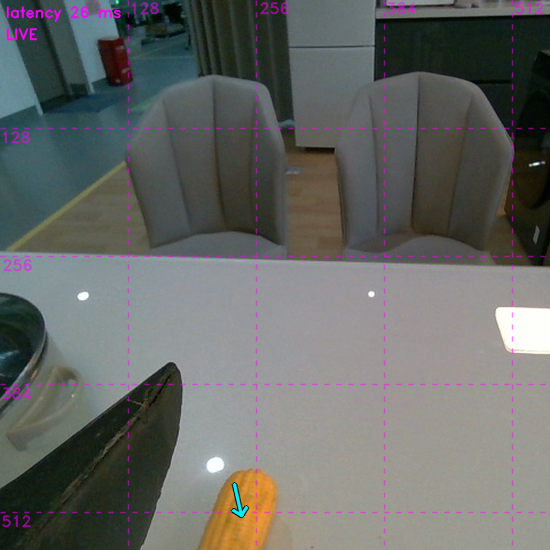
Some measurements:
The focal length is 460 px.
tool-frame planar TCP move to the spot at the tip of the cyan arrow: 8.2 cm left, then 28.2 cm down
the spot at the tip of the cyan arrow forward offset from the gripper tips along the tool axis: 14.9 cm
